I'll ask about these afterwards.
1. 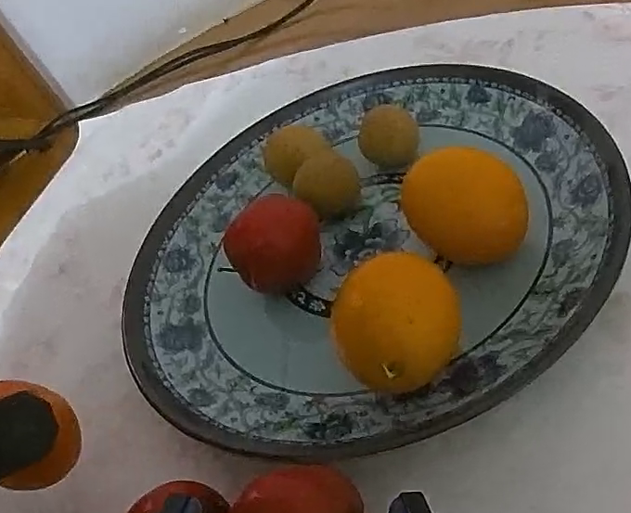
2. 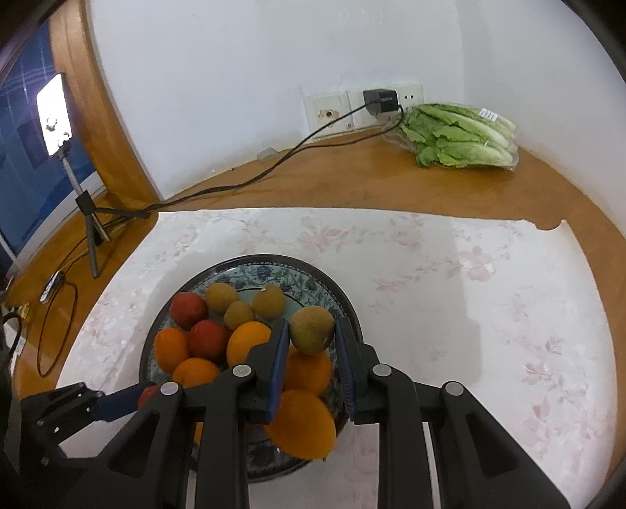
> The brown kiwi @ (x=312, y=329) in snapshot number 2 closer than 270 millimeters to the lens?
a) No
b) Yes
b
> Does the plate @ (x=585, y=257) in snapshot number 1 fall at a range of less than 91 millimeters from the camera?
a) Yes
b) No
b
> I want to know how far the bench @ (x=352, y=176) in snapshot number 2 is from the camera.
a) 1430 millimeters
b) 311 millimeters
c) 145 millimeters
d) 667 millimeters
b
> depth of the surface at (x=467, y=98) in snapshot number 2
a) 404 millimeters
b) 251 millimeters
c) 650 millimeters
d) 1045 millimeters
a
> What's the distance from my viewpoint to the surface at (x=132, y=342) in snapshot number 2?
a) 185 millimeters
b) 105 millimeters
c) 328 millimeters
a
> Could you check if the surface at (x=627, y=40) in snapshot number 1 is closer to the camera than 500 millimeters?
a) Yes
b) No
a
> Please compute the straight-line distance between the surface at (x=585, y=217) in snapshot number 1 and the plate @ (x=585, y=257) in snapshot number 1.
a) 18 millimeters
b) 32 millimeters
a
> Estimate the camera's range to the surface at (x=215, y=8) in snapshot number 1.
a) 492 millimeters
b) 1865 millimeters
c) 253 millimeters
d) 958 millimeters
a
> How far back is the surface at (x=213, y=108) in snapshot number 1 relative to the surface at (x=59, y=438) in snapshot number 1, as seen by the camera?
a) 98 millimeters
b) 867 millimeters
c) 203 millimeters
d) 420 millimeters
c
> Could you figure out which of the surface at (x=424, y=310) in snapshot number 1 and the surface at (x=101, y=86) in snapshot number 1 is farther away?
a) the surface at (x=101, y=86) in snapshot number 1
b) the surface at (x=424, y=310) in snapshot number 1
a
